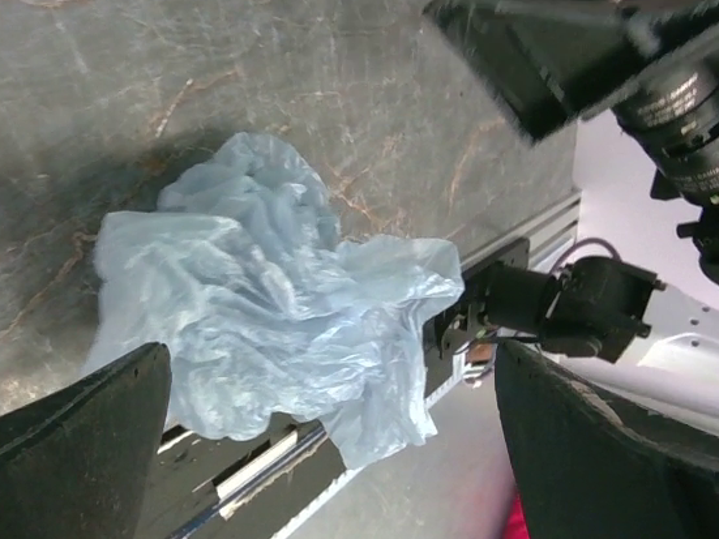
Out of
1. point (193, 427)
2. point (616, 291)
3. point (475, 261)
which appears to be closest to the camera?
point (193, 427)

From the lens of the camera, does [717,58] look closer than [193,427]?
No

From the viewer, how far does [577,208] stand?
0.79 m

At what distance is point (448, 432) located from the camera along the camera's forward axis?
58.8 cm

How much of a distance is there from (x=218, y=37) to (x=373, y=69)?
12.8 centimetres

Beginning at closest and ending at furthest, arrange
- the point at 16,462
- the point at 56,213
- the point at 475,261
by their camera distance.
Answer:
the point at 16,462, the point at 56,213, the point at 475,261

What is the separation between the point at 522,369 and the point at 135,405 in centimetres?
8.7

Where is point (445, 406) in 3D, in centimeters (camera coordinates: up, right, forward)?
(-13.9, 8.6, 57.0)

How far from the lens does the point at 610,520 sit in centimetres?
8.8

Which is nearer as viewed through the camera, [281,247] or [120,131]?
[281,247]

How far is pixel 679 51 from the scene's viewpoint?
23.0 centimetres

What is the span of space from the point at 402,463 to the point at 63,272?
1.220 ft

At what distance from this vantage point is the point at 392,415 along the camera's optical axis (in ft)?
0.78

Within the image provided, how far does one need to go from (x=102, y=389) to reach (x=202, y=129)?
0.19 metres

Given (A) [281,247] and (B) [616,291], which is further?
(B) [616,291]

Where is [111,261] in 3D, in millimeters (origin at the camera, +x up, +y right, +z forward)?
(2, -70, 156)

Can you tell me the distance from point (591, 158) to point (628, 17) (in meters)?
0.57

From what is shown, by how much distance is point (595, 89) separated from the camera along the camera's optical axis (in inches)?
9.99

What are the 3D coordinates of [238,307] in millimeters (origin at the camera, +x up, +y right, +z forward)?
(-12, -40, 182)

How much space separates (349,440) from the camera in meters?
0.25

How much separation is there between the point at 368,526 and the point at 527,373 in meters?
0.41

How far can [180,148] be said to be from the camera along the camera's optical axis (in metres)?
0.26

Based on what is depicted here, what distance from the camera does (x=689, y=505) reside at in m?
0.07
